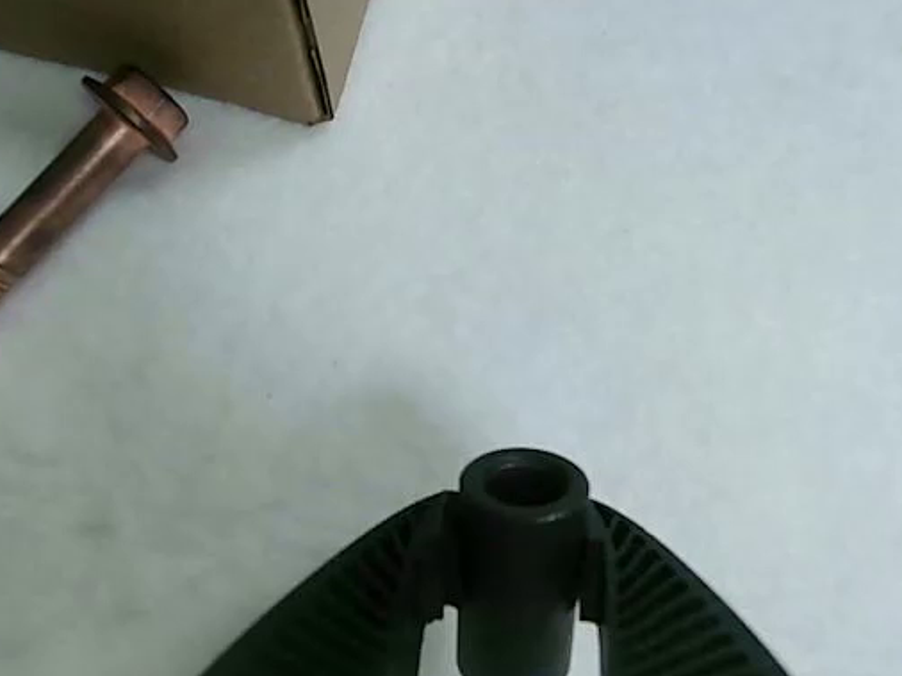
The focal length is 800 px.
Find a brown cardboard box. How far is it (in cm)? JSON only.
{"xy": [266, 45], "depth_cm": 15.4}
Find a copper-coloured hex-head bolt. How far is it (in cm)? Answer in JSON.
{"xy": [139, 120], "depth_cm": 15.7}
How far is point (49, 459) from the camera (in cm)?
15.7
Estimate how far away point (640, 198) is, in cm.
18.4
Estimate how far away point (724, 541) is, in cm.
16.8
